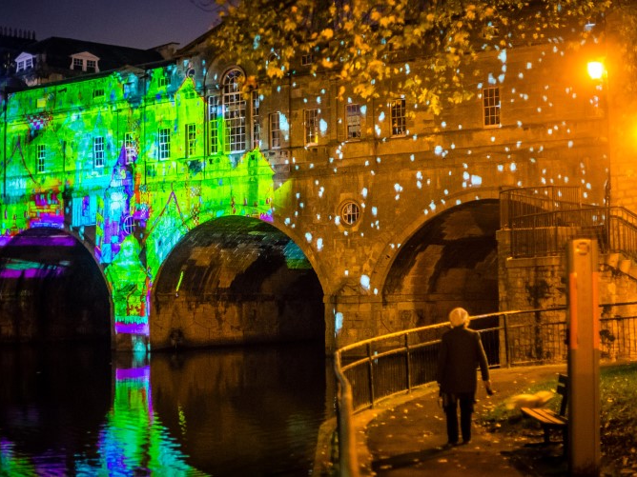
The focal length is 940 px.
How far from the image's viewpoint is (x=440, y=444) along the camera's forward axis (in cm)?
1112

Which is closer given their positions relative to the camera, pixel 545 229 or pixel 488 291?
pixel 545 229

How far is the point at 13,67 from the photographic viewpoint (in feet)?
176

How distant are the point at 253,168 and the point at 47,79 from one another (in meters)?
22.9

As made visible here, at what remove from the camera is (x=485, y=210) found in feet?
99.2

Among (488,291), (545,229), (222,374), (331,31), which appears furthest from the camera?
(488,291)

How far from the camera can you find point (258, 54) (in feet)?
50.4

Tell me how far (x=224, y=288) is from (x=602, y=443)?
2984 cm

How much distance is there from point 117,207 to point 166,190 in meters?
2.57

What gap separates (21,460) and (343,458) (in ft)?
34.4

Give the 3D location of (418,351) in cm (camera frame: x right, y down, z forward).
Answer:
(340, 388, 3229)

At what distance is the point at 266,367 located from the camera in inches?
1210

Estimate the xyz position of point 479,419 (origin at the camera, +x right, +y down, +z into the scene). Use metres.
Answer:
(2.14, 2.41, 12.61)

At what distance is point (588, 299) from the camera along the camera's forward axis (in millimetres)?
8920

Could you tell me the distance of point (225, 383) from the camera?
2652 cm

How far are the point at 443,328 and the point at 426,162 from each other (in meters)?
6.06

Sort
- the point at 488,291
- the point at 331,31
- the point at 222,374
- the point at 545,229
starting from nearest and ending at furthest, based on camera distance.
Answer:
the point at 331,31, the point at 545,229, the point at 222,374, the point at 488,291

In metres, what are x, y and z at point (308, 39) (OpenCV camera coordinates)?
(-0.17, -3.45, 16.28)

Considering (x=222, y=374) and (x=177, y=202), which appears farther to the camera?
(x=177, y=202)

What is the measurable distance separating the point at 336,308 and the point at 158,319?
8.92 m

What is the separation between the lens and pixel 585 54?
91.0 ft

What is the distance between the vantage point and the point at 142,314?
37.0m

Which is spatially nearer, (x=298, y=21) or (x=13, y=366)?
(x=298, y=21)
